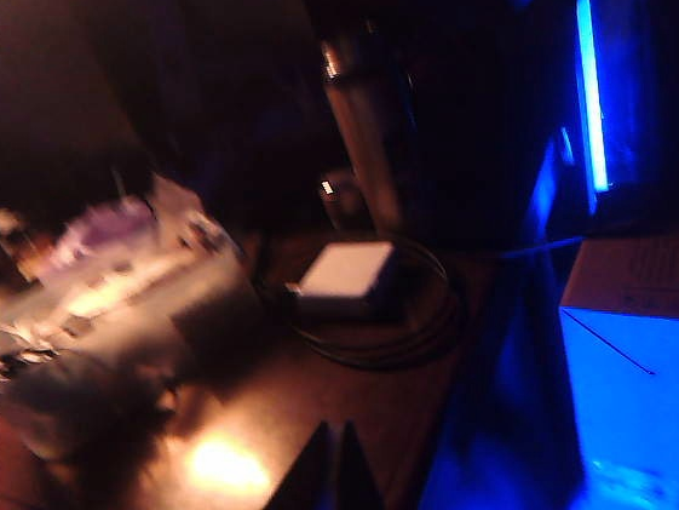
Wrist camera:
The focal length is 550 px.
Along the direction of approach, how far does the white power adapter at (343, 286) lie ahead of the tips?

Still 32.6 centimetres.

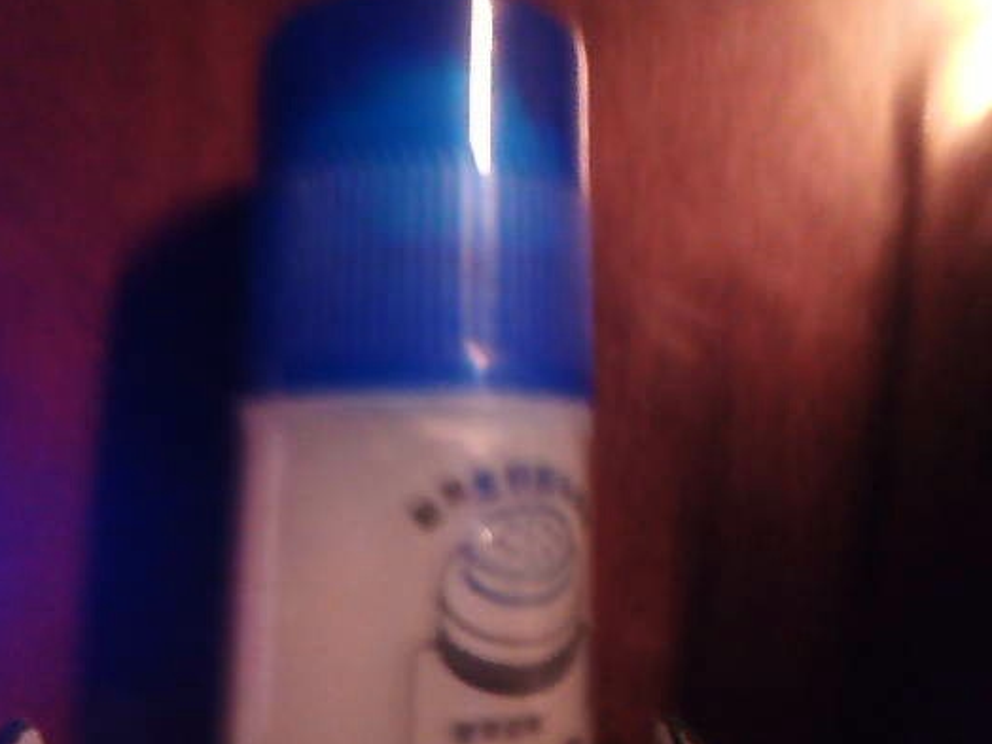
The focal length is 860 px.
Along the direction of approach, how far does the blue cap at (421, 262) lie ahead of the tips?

Still 1.9 centimetres.

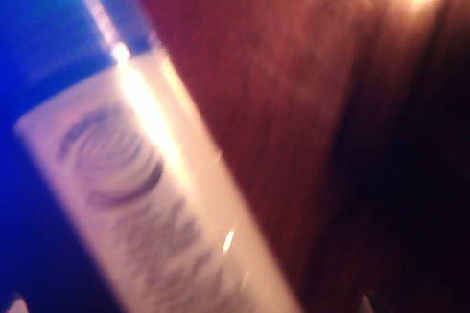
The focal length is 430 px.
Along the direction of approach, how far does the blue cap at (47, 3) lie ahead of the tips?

Still 2.7 centimetres.

